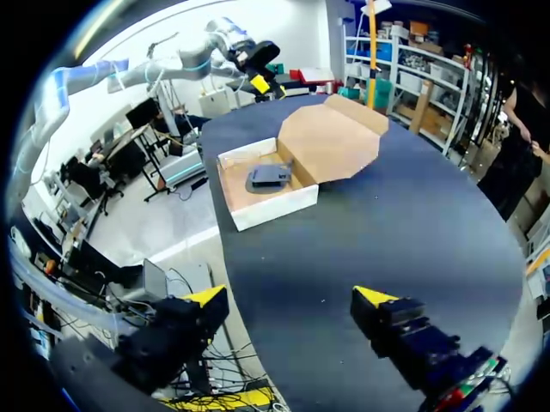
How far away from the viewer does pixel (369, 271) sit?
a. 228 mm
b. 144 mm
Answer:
a
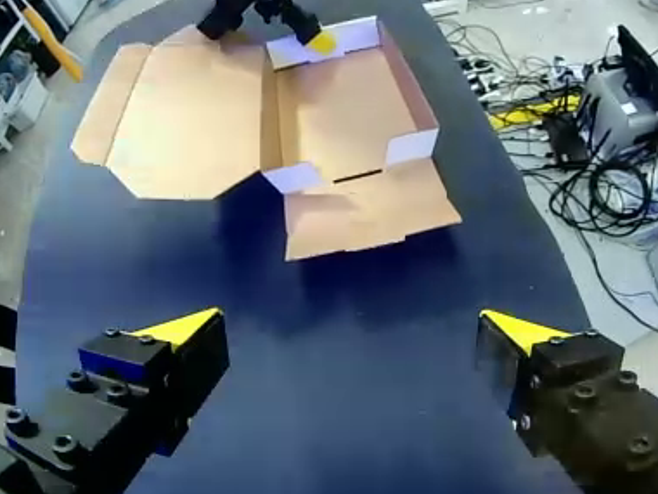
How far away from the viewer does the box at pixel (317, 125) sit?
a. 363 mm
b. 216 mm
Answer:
a
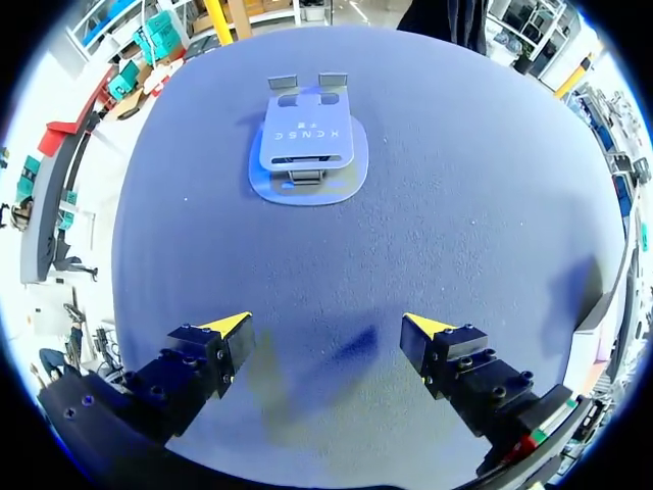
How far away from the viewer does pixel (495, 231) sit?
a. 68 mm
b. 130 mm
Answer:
b
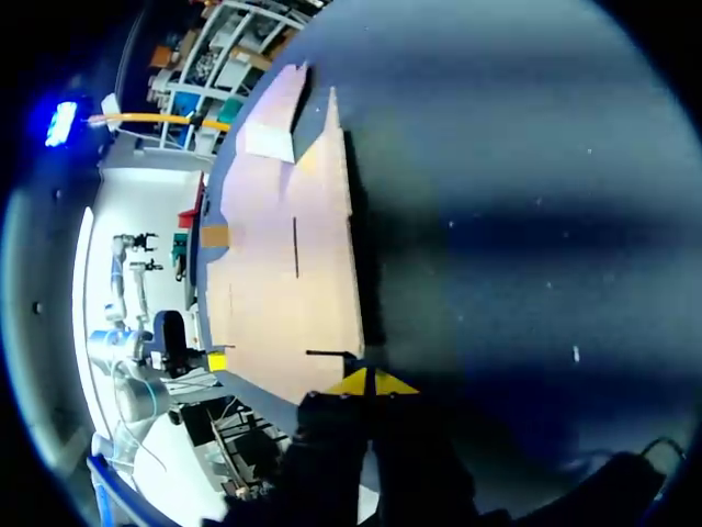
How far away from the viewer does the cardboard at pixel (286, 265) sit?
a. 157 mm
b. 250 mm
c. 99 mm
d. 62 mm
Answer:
a
